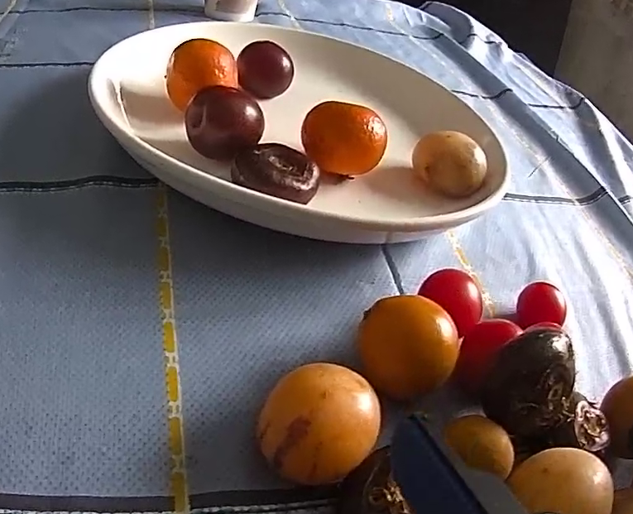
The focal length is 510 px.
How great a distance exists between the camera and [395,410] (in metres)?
0.186

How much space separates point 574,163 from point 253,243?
318 millimetres

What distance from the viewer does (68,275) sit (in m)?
0.192

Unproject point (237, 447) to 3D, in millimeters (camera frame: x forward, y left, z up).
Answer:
(160, 24, -63)

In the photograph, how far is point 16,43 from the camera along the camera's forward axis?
358mm

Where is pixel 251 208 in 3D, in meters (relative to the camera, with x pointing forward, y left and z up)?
(0.209, 0.027, 0.020)

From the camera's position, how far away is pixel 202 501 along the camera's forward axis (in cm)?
14.2

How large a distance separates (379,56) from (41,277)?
1.020ft

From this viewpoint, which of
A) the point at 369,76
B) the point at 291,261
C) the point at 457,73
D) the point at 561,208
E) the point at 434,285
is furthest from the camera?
the point at 457,73

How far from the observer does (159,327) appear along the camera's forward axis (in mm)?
186

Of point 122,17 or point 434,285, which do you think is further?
point 122,17

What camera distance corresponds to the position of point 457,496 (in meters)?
0.085

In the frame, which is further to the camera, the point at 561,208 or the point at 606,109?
the point at 606,109

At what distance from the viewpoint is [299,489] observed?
0.155m

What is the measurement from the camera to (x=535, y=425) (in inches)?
6.59

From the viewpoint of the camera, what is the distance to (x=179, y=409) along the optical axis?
16.4 cm

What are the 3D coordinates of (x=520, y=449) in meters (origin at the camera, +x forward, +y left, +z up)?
(0.171, -0.080, -0.069)

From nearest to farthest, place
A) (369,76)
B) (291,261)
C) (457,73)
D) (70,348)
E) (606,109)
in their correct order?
1. (70,348)
2. (291,261)
3. (369,76)
4. (457,73)
5. (606,109)

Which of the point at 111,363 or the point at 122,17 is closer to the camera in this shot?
the point at 111,363

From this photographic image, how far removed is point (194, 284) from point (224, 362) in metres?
0.040

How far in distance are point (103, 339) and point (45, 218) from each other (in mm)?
78

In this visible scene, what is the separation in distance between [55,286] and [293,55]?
0.278m
